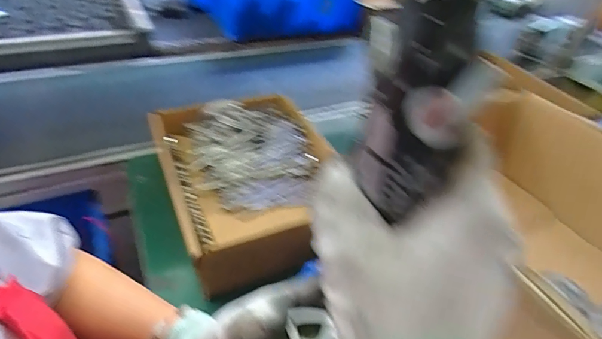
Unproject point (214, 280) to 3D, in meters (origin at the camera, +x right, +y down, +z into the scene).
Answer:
(-0.110, 0.142, 0.500)

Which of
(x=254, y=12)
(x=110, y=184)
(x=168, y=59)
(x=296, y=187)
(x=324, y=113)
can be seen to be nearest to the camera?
(x=296, y=187)

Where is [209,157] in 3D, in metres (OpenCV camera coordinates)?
(-0.157, -0.020, 0.672)

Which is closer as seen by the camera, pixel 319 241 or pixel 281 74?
pixel 319 241

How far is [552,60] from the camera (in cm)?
148.6

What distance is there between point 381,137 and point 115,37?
1347 millimetres

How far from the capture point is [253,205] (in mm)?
633

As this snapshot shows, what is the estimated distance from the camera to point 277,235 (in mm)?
506

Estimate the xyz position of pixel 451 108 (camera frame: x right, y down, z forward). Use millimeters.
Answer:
(46, -19, 117)

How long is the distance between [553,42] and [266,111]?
1.25 m

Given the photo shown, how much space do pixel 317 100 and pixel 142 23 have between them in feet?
2.10

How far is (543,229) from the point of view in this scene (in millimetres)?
672

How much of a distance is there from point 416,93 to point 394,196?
4.3 cm

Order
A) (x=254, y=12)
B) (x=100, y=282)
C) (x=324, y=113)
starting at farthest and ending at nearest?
1. (x=254, y=12)
2. (x=324, y=113)
3. (x=100, y=282)

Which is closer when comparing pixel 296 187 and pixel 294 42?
pixel 296 187

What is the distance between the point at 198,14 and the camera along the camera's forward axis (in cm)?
145.2

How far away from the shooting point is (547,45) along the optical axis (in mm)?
1430

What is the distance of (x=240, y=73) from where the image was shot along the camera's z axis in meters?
1.21

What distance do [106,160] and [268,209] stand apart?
0.37m

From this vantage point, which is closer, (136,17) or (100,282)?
(100,282)

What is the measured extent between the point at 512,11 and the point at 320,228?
2.22m

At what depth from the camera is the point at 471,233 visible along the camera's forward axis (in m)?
0.14

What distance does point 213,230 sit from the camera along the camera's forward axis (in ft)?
1.93
